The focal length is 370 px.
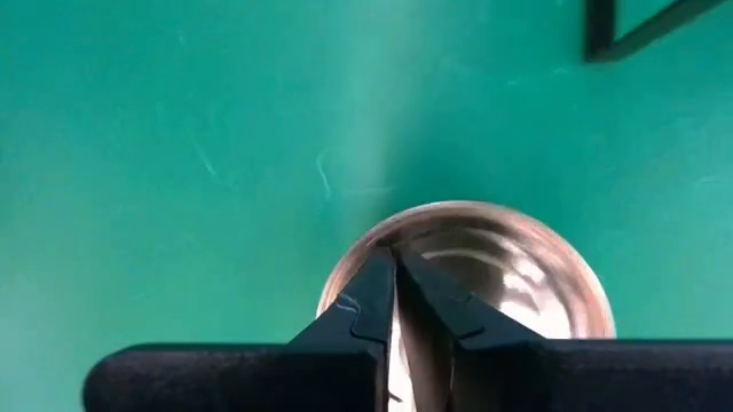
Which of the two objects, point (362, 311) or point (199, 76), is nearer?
point (362, 311)

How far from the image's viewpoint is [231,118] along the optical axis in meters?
0.158

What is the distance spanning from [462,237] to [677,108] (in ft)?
0.298

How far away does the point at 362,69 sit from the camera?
0.487 feet

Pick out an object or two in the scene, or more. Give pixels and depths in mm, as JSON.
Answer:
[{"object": "gold tin", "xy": [503, 269], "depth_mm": 135}]

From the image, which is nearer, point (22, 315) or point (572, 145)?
point (572, 145)

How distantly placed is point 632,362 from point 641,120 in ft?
0.436

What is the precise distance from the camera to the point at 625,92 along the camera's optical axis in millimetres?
135

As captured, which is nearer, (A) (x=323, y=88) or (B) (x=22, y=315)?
(A) (x=323, y=88)

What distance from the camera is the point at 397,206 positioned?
0.490 ft

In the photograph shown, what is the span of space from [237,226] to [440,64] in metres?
0.106

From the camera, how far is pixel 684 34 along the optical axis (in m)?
0.131

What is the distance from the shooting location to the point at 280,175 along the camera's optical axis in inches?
6.14

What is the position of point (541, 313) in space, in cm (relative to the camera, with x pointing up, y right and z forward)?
(-4.0, 6.4, 13.5)

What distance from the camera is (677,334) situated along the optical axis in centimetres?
13.7

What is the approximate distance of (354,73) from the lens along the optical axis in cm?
14.9

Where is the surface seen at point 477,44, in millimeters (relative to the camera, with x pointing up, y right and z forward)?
(61, 43, 142)

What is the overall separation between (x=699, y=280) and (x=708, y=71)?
75 mm
